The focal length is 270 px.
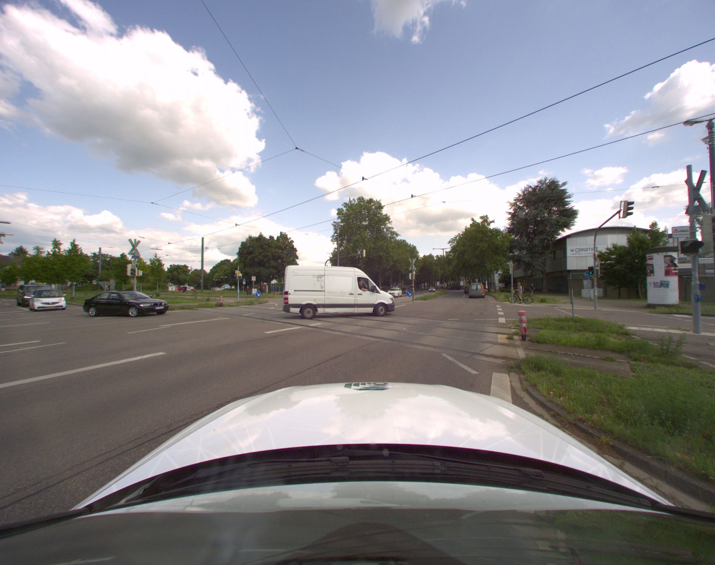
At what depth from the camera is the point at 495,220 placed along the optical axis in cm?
4189

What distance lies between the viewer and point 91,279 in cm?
7297

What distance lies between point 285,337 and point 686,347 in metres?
10.0

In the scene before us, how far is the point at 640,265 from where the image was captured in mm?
26751

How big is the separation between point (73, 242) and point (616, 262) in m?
59.1

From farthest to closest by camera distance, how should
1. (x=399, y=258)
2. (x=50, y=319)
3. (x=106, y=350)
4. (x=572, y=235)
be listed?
(x=399, y=258), (x=572, y=235), (x=50, y=319), (x=106, y=350)

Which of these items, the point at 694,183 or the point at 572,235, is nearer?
the point at 694,183

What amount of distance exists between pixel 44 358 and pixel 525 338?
11487 millimetres

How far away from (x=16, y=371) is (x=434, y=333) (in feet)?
30.5

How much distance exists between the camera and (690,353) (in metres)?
5.97

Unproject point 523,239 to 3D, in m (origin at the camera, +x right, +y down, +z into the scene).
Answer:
(24.93, -6.30, 41.37)

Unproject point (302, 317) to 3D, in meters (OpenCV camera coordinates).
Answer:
(-2.84, 1.71, 12.72)

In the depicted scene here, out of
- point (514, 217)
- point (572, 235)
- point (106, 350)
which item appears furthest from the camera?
point (514, 217)

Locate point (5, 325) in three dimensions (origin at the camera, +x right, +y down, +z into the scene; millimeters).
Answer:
(-15790, 1933, 11845)

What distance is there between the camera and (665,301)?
59.7 ft

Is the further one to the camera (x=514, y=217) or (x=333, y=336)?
(x=514, y=217)

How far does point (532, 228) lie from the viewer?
1667 inches

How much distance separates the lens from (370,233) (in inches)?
1943

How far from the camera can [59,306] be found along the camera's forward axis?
767 inches

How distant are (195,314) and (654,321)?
22041 millimetres

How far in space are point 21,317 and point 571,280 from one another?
5637 cm

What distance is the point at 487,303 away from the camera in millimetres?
23341
